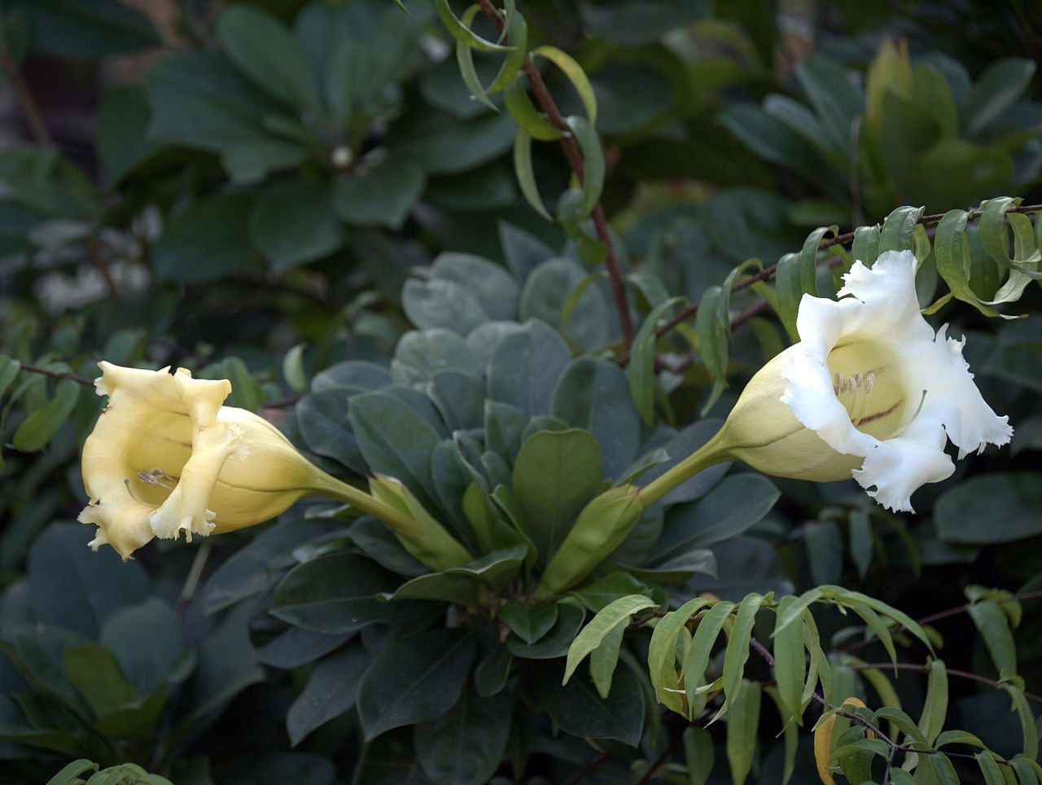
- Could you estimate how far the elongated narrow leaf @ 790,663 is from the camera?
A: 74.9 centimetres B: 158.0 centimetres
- A
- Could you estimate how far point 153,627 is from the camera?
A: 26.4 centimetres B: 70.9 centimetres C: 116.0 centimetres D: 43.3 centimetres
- C
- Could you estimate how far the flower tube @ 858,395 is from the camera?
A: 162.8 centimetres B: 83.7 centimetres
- B
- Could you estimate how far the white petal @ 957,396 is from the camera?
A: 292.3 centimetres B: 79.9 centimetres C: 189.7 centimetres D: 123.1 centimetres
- B
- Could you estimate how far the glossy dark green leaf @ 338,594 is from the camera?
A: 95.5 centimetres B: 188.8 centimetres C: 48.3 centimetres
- A
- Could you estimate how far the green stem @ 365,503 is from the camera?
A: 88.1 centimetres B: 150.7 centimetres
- A
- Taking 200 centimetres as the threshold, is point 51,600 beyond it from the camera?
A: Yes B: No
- B
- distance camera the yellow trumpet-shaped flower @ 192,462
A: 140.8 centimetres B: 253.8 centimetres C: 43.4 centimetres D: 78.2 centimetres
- D
